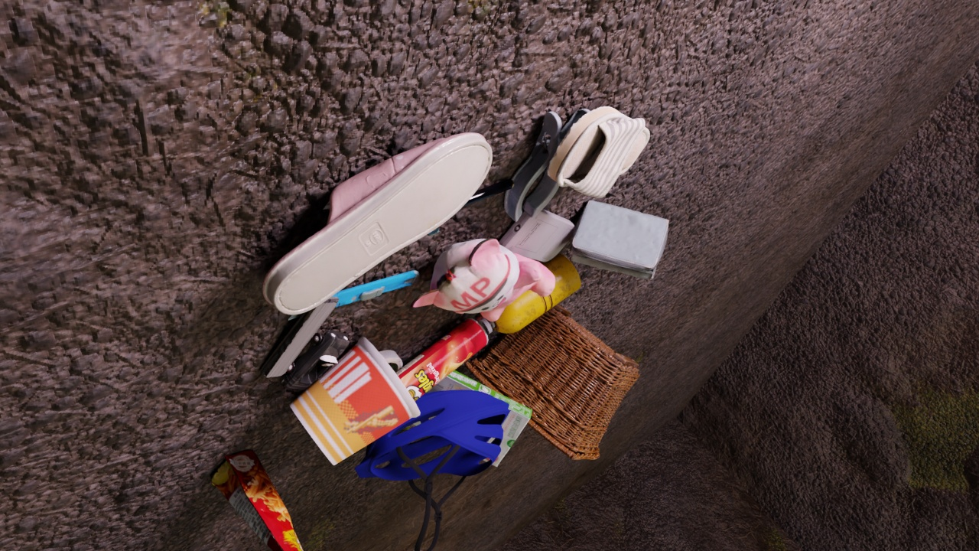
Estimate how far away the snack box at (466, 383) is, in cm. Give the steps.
Opposite edges: (450, 373), (511, 448)
True size across the view ≈ 15.7 cm
Size in pixels = sqrt((511 - 450)^2 + (448 - 373)^2) = 97 px
Focal length ≈ 700 px
Depth = focal length * true size / size in pixels = 700 * 15.7 / 97 = 113.3 cm
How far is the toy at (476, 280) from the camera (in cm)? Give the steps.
Opposite edges: (433, 268), (552, 291)
True size across the view ≈ 15.9 cm
Size in pixels = sqrt((552 - 433)^2 + (291 - 268)^2) = 121 px
Depth = focal length * true size / size in pixels = 700 * 15.9 / 121 = 92.0 cm
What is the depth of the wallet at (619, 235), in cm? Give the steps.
Opposite edges: (574, 229), (663, 252)
True size across the view ≈ 13.5 cm
Size in pixels = sqrt((663 - 574)^2 + (252 - 229)^2) = 92 px
Depth = focal length * true size / size in pixels = 700 * 13.5 / 92 = 102.7 cm
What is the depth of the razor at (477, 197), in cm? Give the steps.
Opposite edges: (428, 233), (513, 182)
True size across the view ≈ 11.7 cm
Size in pixels = sqrt((513 - 428)^2 + (233 - 182)^2) = 99 px
Depth = focal length * true size / size in pixels = 700 * 11.7 / 99 = 82.7 cm
